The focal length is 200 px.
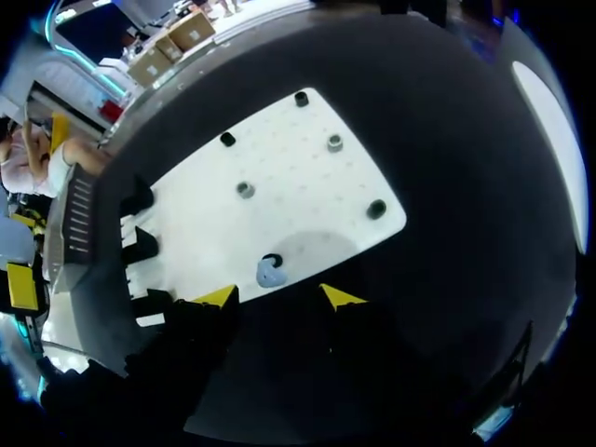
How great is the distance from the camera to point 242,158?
167 mm

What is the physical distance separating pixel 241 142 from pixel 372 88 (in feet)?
0.474

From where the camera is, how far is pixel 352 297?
3.88 inches

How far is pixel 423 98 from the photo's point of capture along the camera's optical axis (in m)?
0.137

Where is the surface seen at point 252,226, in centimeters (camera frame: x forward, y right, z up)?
(14.9, -2.5, -0.7)

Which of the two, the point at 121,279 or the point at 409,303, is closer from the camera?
the point at 409,303

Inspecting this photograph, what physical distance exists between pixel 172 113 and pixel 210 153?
6.04 inches

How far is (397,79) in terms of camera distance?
0.150 meters

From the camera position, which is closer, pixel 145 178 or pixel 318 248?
pixel 318 248

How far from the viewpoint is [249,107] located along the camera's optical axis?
0.190 m

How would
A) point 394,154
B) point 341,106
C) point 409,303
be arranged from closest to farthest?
point 409,303 → point 394,154 → point 341,106

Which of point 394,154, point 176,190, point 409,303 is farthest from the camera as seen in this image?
point 176,190

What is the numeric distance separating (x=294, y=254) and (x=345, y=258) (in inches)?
1.36

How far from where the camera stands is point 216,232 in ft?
0.516

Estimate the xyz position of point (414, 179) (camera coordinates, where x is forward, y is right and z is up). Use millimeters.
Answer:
(128, 100, 29)

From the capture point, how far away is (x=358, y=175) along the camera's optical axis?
5.29 inches

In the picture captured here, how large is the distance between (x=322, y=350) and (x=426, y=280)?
0.295 feet

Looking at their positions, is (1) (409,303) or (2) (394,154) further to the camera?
(2) (394,154)

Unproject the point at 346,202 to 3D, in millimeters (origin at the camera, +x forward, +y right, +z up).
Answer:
(132, 42, 10)

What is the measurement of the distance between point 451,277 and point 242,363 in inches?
7.05

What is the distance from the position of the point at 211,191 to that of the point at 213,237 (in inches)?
1.68

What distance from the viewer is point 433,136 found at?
12.9 centimetres

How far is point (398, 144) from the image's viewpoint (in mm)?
137
